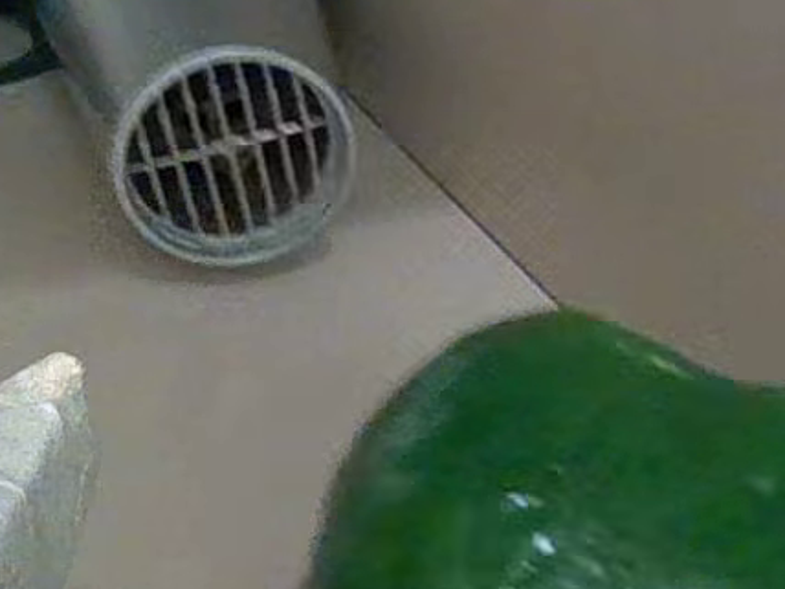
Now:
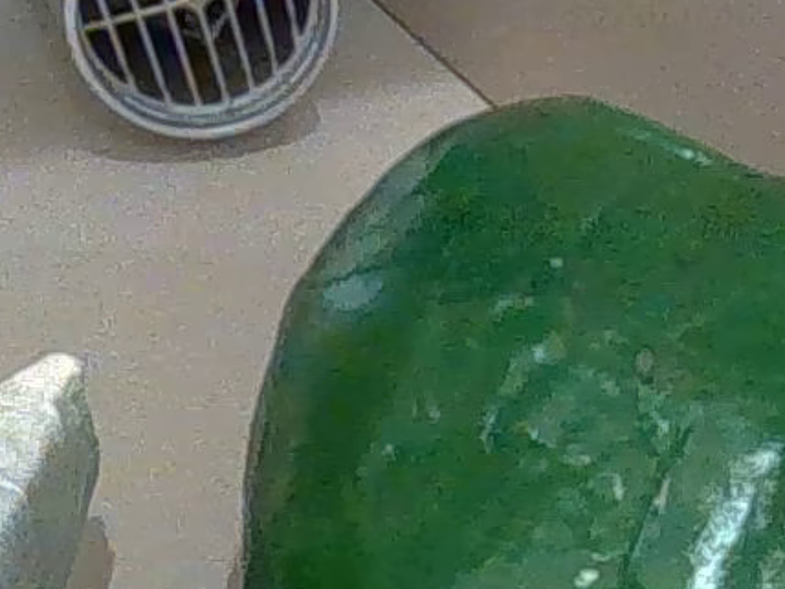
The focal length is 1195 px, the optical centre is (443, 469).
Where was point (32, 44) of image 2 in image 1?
[70, 168]
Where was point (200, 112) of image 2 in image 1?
[228, 243]
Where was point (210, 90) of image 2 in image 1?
[237, 223]
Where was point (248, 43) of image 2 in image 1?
[273, 183]
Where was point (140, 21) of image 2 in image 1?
[178, 165]
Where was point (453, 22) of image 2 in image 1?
[460, 162]
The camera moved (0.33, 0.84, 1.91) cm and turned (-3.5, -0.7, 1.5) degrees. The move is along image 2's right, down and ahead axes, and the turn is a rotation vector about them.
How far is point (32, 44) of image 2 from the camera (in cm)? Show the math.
In image 1: (70, 168)
Lens distortion: small
Without the rotation = (70, 168) rotated by (3.5, 0.7, -1.5) degrees = (71, 100)
Shift in y = 100 − 44 = 56 px
Pixels from centre = 100 − 469 = -369 px
Depth = (focal length × move down − pixels from centre × move ahead) / shift = (1195 × 0.84 − (-369) × 1.91) / 56 = (1003.8 − (-704.79)) / 56 = 1708.59 / 56 = 30.5 cm
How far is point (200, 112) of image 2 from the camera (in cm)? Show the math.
In image 1: (228, 243)
Lens distortion: small
Without the rotation = (228, 243) rotated by (3.5, 0.7, -1.5) degrees = (233, 173)
Shift in y = 173 − 112 = 61 px
Pixels from centre = 173 − 469 = -296 px
Depth = (focal length × move down − pixels from centre × move ahead) / shift = (1195 × 0.84 − (-296) × 1.91) / 61 = (1003.8 − (-565.36)) / 61 = 1569.16 / 61 = 25.7 cm
